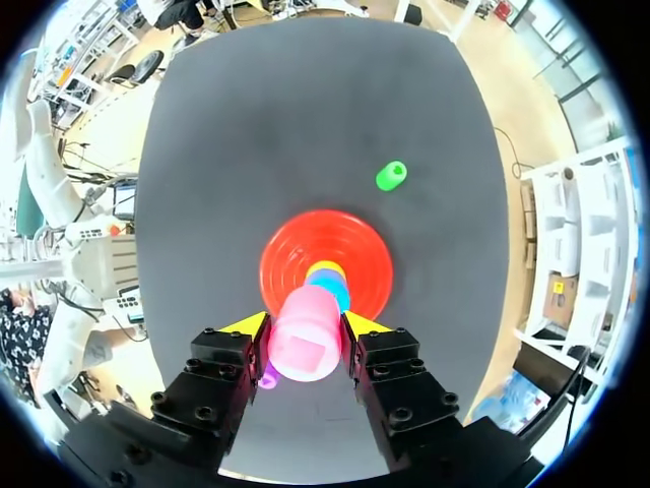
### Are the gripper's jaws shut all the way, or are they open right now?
Partly open, around a pink object

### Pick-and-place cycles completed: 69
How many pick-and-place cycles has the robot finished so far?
The robot has finished 69 pick-and-place cycles.

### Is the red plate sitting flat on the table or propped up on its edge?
The red plate is lying flat on the table.

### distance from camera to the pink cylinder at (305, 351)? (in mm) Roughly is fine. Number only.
80

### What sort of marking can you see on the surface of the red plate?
It has concentric circular rings on its surface.

